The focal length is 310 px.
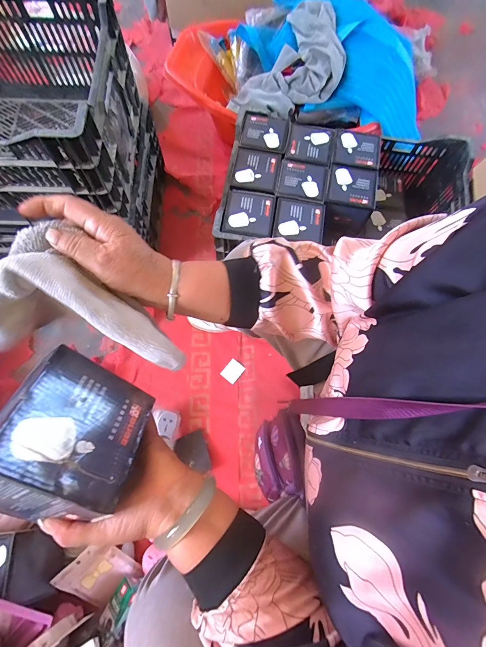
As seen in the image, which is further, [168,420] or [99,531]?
[168,420]

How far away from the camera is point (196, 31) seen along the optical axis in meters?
0.989

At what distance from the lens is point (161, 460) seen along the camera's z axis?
30.5 cm

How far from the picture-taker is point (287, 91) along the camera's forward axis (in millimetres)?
891

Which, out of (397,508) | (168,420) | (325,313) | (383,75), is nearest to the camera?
(397,508)

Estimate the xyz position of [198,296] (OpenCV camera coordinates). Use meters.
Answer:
(-0.043, -0.027, 0.300)

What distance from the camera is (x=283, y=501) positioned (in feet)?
1.444

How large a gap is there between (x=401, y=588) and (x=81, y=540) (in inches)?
9.96

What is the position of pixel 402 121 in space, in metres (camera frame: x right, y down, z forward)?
(0.456, -0.580, 0.880)

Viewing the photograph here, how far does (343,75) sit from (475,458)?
1.083m

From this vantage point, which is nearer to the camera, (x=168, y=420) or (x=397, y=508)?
(x=397, y=508)

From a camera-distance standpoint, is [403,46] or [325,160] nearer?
[325,160]

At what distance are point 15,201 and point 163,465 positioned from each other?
62.1 centimetres

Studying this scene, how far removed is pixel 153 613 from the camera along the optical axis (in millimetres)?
295

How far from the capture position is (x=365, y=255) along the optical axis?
0.948ft

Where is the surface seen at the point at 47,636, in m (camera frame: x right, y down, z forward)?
(-0.330, 0.531, 0.520)

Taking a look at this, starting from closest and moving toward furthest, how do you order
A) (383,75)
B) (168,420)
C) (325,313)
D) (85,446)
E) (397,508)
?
(397,508) → (85,446) → (325,313) → (168,420) → (383,75)

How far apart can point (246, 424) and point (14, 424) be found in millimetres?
598

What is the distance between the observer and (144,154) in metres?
0.828

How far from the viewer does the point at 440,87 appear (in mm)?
1155

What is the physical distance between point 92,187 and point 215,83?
2.652 feet

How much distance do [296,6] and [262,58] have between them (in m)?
0.175

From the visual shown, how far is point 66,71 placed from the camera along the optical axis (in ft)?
2.442
